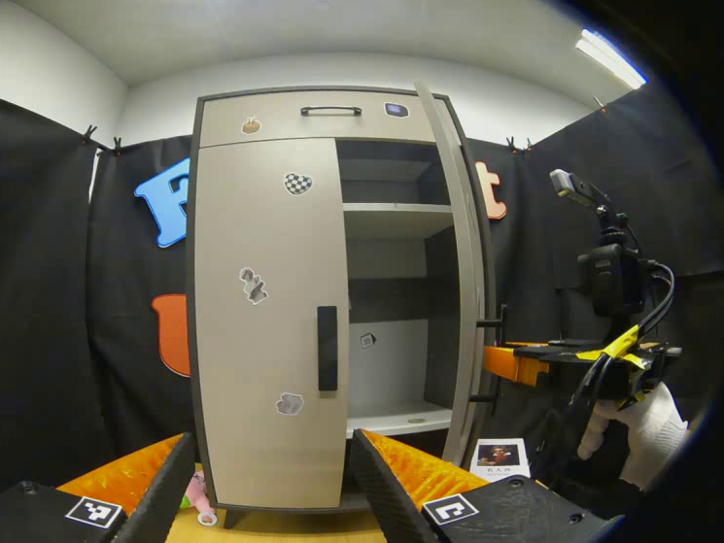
> Can you see whether the surface at (169, 88) or the surface at (337, 184) is farther from the camera?
surface at (169, 88)
> Tell me the distance from the viewpoint to the black bar handle located at (327, 348). (Unit: inches) Digits only.
17
> Pick the farther one: the photo card located at (499, 456) or the grey shoe cabinet located at (291, 118).
photo card
> What's the camera's distance to the surface at (84, 206) (inches)? Digits only.
28
> Looking at this photo, what's the depth of the surface at (434, 324) (inches)? Digits only.
29
